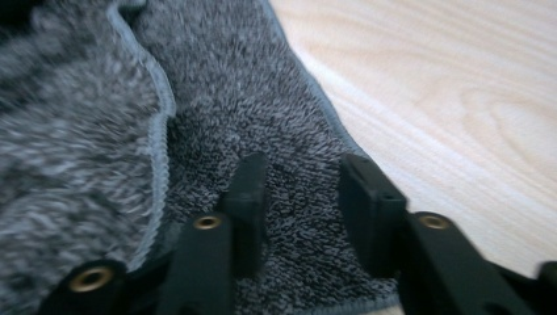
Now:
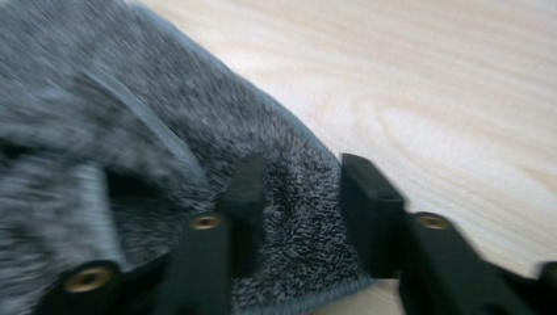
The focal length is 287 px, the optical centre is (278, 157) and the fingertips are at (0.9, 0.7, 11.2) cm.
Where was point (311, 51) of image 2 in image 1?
[416, 35]
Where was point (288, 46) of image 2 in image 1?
[389, 26]
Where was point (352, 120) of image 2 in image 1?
[463, 111]
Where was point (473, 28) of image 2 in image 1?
out of view
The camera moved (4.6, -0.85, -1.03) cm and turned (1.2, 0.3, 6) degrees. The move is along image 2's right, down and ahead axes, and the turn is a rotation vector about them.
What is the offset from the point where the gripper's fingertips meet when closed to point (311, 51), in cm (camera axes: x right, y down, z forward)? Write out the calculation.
Same point in image 1: (416, 35)
Lens distortion: small
With the camera's turn undone = (416, 35) rotated by (-1.2, -0.3, -6) degrees = (400, 29)
Parallax in x = 400 - 311 = 89 px
Pixels from centre = 400 - 278 = 122 px
Depth = (focal length * move right - pixels from centre * move ahead) / parallax = (287 * 4.6 - 122 * (-1.03)) / 89 = (1320.2 - (-125.66)) / 89 = 1445.86 / 89 = 16.2 cm
Right of the camera = (x - centre x) * depth / focal length = (311 - 278) * 16.2 / 287 = 1.9 cm
Down from the camera = (y - centre y) * depth / focal length = (51 - 157) * 16.2 / 287 = -6.0 cm
Offset = (right, down, depth) - fingertips = (1.9, -6.0, 16.2) - (0.9, 0.7, 11.2) = (1.0, -6.7, 5.0) cm
Between the fingers? no
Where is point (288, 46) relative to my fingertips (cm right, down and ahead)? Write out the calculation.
Same point in image 1: (389, 26)
Lens distortion: small
With the camera's turn undone = (389, 26) rotated by (-1.2, -0.3, -6) degrees = (372, 23)
Parallax in x = 372 - 288 = 84 px
Pixels from centre = 372 - 278 = 94 px
Depth = (focal length * move right - pixels from centre * move ahead) / parallax = (287 * 4.6 - 94 * (-1.03)) / 84 = (1320.2 - (-96.82)) / 84 = 1417.02 / 84 = 16.9 cm
Right of the camera = (x - centre x) * depth / focal length = (288 - 278) * 16.9 / 287 = 0.6 cm
Down from the camera = (y - centre y) * depth / focal length = (46 - 157) * 16.9 / 287 = -6.5 cm
Offset = (right, down, depth) - fingertips = (0.6, -6.5, 16.9) - (0.9, 0.7, 11.2) = (-0.3, -7.2, 5.7) cm
Between the fingers? no
